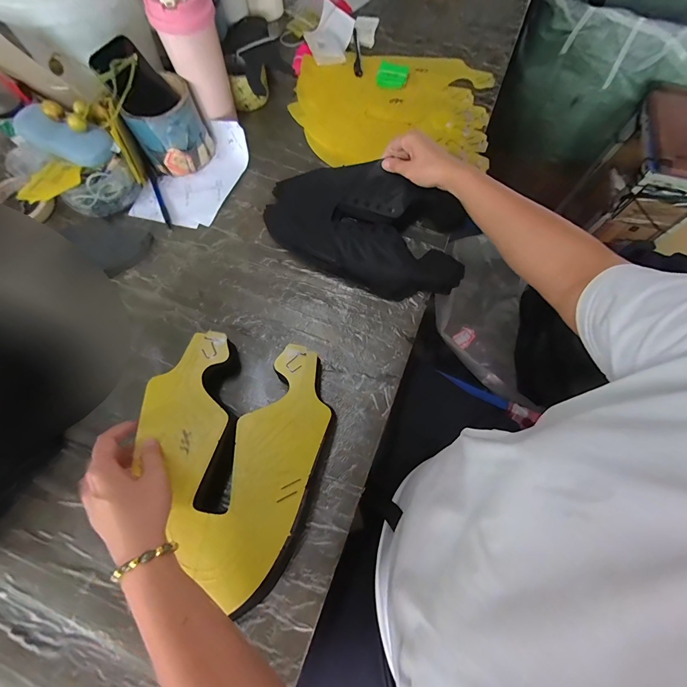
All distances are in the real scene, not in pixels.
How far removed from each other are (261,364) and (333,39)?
2.197 feet

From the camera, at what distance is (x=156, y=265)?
519 mm

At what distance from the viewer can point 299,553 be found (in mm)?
388

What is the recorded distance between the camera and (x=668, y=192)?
3.057 ft

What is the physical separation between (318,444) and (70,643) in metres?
0.330

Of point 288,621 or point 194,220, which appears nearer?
point 288,621

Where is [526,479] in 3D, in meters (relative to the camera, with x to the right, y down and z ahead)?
(0.129, 0.096, 0.236)

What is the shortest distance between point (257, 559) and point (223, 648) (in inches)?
3.20

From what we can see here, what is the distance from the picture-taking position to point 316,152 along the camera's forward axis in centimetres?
60.1

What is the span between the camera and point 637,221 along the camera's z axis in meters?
1.017

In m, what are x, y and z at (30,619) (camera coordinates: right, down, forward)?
(-0.340, 0.300, 0.365)

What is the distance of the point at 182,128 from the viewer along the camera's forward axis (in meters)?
0.513

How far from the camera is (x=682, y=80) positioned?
3.255 ft

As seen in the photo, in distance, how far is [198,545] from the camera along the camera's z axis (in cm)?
35.0

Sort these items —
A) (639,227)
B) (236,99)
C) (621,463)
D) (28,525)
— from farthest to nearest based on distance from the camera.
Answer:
(639,227) > (236,99) > (28,525) > (621,463)

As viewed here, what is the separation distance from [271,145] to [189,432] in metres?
0.516

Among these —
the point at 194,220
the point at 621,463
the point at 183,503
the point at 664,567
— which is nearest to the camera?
the point at 664,567

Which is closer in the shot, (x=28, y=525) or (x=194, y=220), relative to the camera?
(x=28, y=525)

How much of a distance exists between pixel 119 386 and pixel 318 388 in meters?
0.275

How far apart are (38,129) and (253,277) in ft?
1.196

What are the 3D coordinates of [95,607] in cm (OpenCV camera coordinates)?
(-27.4, 29.1, 37.0)

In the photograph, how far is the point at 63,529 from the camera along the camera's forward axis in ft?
1.304
